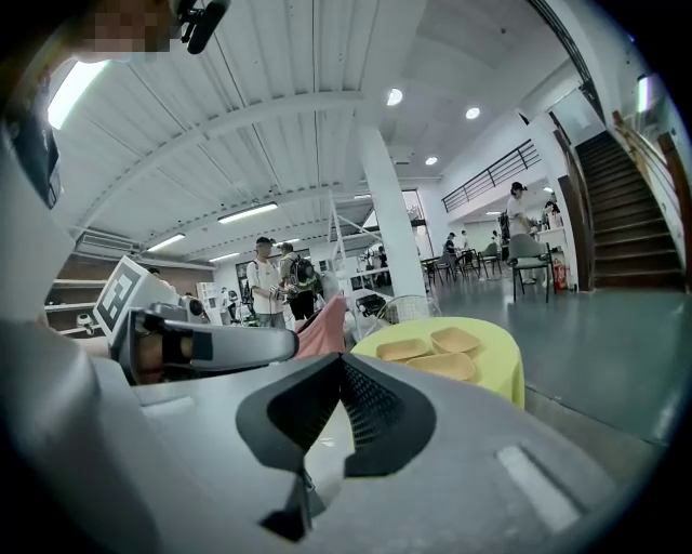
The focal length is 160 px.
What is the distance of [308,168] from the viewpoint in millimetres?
2486

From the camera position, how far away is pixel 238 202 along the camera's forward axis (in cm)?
284.3

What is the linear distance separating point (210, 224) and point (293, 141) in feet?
8.54

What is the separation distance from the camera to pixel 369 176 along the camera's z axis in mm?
1700

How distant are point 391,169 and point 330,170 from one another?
60.54 inches

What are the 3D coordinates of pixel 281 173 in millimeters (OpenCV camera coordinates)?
(-1035, -1656, 2431)

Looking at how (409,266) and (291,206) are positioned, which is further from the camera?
(291,206)

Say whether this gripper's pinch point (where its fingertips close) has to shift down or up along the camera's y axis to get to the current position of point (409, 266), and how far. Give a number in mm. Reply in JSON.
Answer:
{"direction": "up", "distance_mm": 97}

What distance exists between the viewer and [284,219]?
165.94 inches

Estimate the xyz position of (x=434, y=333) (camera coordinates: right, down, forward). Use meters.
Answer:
(0.322, 0.221, 0.509)

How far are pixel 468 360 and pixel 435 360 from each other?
8.9 cm

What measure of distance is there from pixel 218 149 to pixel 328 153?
1.58 m

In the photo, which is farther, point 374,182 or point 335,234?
point 335,234

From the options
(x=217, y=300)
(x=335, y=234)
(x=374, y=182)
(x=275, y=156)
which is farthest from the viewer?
(x=217, y=300)

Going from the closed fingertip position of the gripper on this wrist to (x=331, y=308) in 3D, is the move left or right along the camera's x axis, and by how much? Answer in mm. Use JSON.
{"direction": "left", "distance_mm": 90}

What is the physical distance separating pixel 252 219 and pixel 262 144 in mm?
2318

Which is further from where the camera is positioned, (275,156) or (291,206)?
(291,206)

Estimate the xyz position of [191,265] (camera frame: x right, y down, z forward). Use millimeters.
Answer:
(-5162, -190, 4397)

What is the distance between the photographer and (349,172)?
2627 millimetres

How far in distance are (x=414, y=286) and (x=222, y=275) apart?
19.561ft

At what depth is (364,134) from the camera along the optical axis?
62.50 inches

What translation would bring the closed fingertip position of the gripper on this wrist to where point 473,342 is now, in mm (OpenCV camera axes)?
(392, 158, 276)

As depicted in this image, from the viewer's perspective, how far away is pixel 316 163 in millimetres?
2420

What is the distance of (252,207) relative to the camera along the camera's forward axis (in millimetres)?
2636

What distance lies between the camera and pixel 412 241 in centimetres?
150.5

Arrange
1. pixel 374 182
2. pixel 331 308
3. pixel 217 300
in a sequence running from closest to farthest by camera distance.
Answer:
pixel 331 308 → pixel 374 182 → pixel 217 300

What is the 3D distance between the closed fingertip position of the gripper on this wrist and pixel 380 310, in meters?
1.58
